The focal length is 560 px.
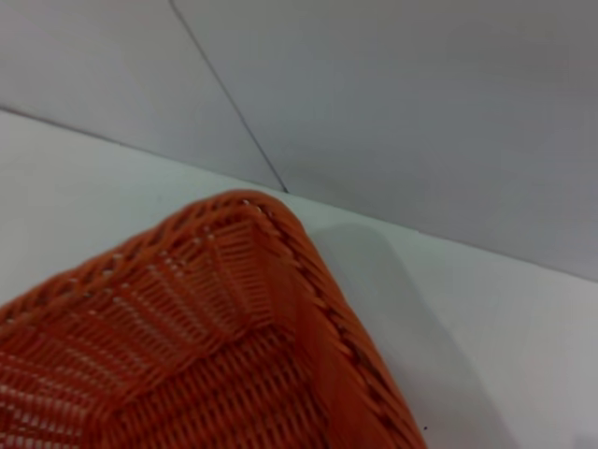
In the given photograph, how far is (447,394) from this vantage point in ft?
1.106

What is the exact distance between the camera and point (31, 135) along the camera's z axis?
550 mm

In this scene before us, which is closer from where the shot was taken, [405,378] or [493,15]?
[493,15]

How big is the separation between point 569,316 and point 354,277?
13.5cm

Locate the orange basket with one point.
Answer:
[187,346]

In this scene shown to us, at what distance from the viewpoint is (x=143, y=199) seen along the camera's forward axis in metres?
0.464

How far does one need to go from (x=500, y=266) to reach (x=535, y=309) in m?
0.035

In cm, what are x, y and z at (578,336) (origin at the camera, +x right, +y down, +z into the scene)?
(16.0, 6.5, 33.4)

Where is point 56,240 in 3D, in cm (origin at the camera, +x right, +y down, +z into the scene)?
(-20.3, 1.2, 46.6)

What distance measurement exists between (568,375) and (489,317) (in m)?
0.054

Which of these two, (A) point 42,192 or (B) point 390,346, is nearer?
(B) point 390,346

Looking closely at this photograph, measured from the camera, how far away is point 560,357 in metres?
0.332

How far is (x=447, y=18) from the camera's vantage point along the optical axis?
0.675ft

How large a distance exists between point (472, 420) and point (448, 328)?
56 mm

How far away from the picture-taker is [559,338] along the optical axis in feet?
1.105

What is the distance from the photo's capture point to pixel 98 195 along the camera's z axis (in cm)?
47.9

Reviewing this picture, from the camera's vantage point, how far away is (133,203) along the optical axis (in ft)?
1.523

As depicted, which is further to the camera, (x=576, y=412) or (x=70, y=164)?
(x=70, y=164)
